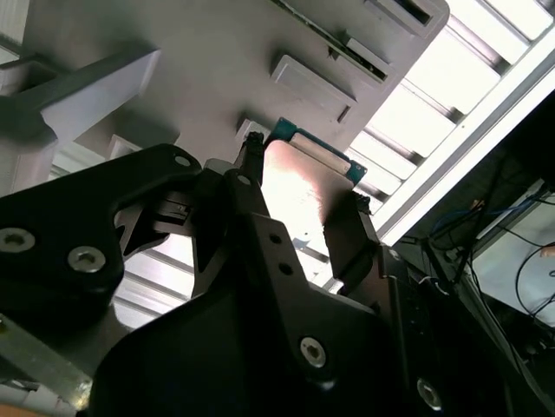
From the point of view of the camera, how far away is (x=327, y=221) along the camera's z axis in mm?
157

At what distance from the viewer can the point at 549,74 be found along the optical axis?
225mm

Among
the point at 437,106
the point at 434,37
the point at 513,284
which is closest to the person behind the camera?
the point at 434,37

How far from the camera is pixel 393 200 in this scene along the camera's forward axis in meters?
0.283

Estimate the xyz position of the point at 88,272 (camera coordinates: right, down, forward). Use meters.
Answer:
(-0.034, 0.012, 0.063)

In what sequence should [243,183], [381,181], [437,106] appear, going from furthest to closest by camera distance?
[381,181]
[437,106]
[243,183]

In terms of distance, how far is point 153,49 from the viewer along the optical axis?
0.704 feet

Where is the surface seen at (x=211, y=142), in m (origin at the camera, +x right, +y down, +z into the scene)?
(-0.047, -0.047, 0.250)

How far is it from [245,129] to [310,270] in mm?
155

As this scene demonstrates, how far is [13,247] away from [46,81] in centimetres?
20.9

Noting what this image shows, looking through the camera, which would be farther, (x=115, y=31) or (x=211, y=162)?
(x=115, y=31)

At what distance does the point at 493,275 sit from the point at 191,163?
1.467m

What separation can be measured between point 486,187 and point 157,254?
126.6 centimetres

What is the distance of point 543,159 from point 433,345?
1.153 metres

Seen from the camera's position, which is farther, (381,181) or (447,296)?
(381,181)

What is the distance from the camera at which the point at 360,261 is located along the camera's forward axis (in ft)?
0.402

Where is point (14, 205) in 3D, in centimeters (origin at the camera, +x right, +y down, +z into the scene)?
(-5.2, 0.0, 6.7)

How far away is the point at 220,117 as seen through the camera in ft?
0.788

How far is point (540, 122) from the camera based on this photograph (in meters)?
1.022

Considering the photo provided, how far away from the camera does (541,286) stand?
1.307 m

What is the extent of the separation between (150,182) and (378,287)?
0.235 ft

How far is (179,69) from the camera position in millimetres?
223

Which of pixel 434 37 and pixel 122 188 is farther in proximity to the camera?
pixel 434 37
